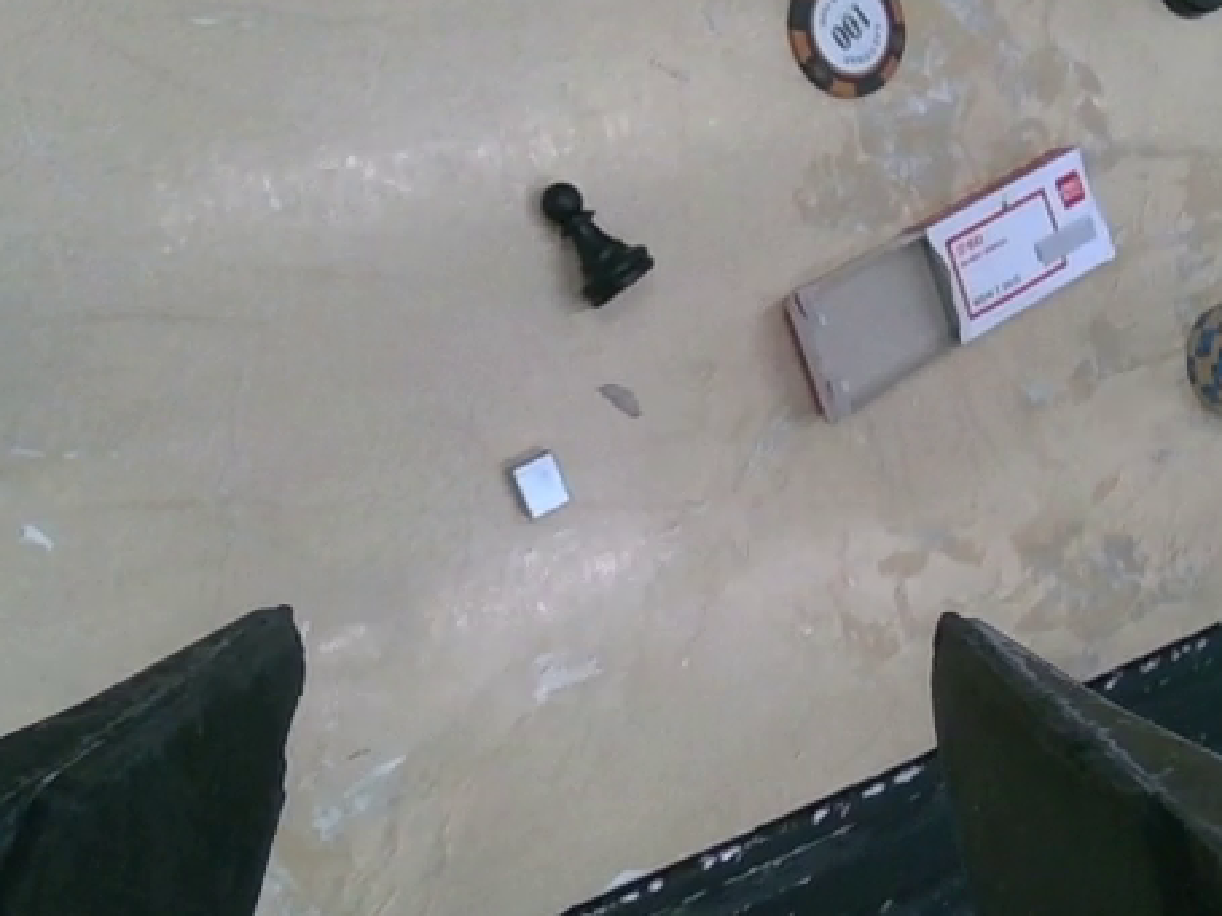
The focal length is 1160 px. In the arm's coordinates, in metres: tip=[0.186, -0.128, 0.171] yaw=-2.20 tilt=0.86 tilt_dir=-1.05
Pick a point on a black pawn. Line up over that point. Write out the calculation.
Black pawn: pixel (616, 261)
Where the gripper would land: (373, 497)
Gap right in the picture ≈ 0.059 m
Gap up in the picture ≈ 0.060 m
Picture right, in the arm's axes = (cos(yaw), sin(yaw)) = (cos(-2.20), sin(-2.20)) = (-0.589, -0.808)
Picture up, in the arm's axes = (-sin(yaw), cos(yaw)) = (0.808, -0.589)
Move = gap right * picture right + gap up * picture up = 0.059 * (-0.589, -0.808) + 0.060 * (0.808, -0.589) = (0.014, -0.083) m
Goal = tip + move = (0.186, -0.128) + (0.014, -0.083) = (0.200, -0.211) m
Length of the move = sqrt(0.014^2 + (-0.083)^2) = 0.084 m
Already lined up (within 0.02 m)? 0.084 >= 0.02, so no
